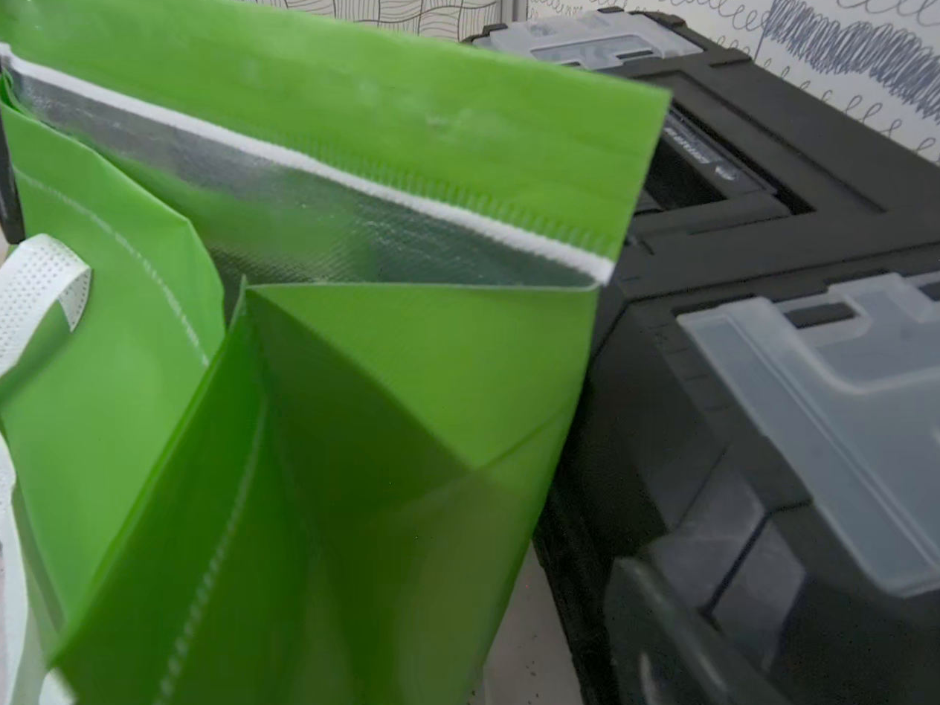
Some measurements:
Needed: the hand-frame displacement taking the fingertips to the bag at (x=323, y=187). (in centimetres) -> Left: 2.2 cm, then up: 6.0 cm, then forward: 4.8 cm.
